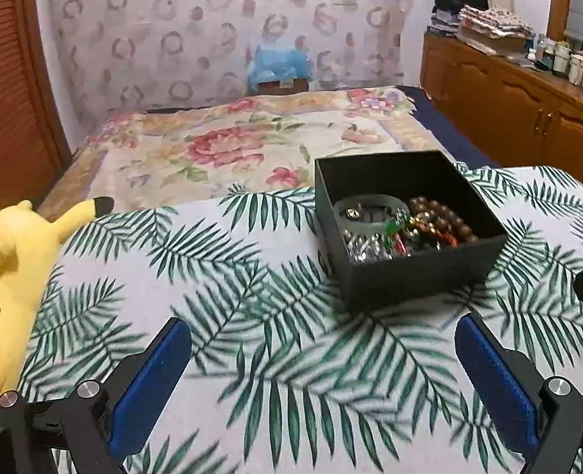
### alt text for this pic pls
Blue gripper fingers in front of an open black box of beads and trinkets on a leaf-print cloth.

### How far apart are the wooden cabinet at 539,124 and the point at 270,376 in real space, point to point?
1512 mm

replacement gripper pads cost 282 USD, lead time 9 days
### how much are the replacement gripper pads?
The replacement gripper pads cost 282 USD.

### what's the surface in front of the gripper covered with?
It's covered with a white cloth printed with green palm-like leaves.

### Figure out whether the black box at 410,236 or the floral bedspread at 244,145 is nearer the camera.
the black box

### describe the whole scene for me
A black open box holding beads and other small items sits on a white cloth with green leaf prints, with two blue gripper fingers in the foreground. A yellow plush-looking thing with a dark tip is at the left edge. Behind are a floral-patterned cover, a patterned backdrop and brown wooden furniture with papers and bottles on top at the right.

